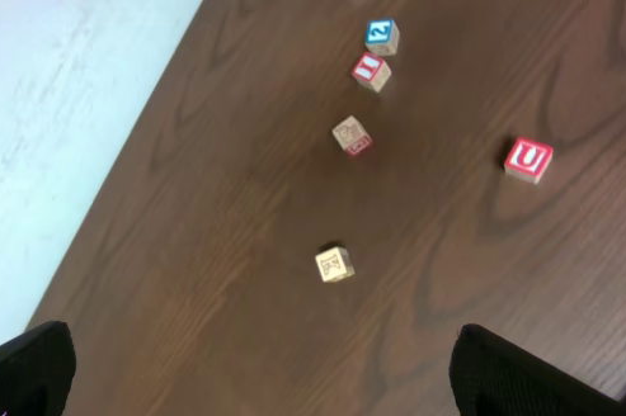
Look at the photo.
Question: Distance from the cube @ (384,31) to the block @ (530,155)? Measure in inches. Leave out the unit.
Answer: 8.3

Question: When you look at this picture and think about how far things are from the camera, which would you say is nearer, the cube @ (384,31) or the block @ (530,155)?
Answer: block

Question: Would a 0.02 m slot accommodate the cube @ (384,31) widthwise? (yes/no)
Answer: no

